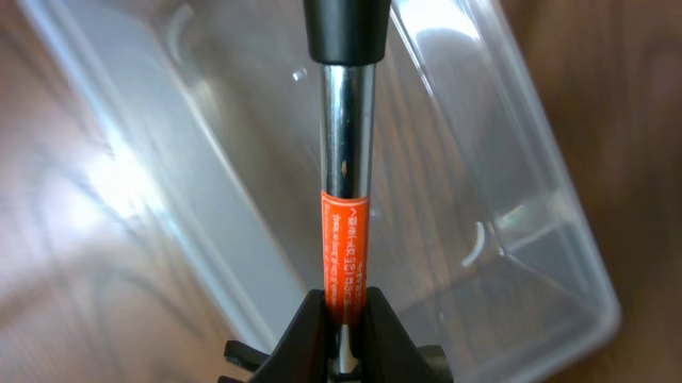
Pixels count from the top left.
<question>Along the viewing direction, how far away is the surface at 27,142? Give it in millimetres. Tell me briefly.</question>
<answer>Measured from the camera, the surface at 27,142 is 245 millimeters away.</answer>
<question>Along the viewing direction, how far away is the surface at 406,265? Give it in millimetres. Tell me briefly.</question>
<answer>Measured from the camera, the surface at 406,265 is 280 millimeters away.</answer>
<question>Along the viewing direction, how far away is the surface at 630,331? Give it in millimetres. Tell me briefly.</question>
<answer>Measured from the camera, the surface at 630,331 is 303 millimeters away.</answer>
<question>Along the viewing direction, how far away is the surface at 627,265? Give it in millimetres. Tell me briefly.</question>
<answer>Measured from the camera, the surface at 627,265 is 291 millimeters away.</answer>
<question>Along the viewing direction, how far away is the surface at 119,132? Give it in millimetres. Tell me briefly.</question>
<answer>Measured from the camera, the surface at 119,132 is 248 millimeters away.</answer>
